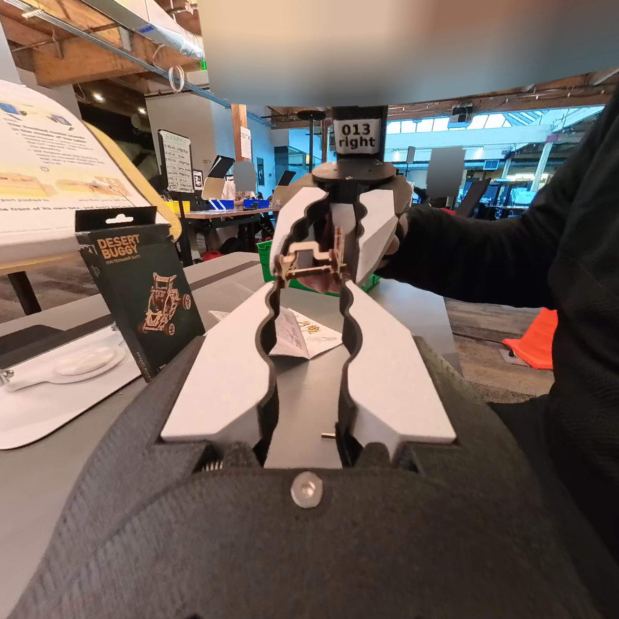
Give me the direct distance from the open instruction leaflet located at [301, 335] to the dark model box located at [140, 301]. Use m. 0.20
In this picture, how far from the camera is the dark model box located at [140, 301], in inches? 12
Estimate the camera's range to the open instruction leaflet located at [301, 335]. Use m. 0.35
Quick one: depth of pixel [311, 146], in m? 4.18
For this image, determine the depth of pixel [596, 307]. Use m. 0.19
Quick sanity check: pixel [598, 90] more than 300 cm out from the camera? yes
